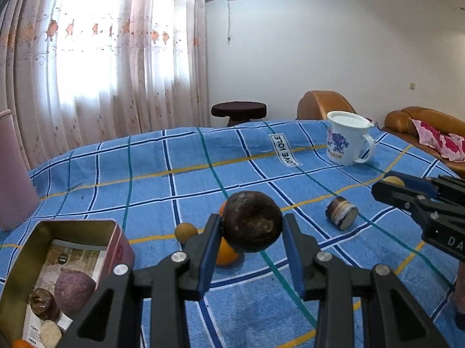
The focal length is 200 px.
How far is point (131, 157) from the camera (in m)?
0.337
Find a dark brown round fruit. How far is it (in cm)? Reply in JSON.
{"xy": [253, 218], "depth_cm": 11.1}
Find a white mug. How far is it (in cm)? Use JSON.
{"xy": [348, 129], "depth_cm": 34.5}
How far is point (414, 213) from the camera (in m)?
0.108
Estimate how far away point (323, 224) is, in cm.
23.2
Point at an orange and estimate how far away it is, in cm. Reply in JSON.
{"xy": [227, 255], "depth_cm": 17.1}
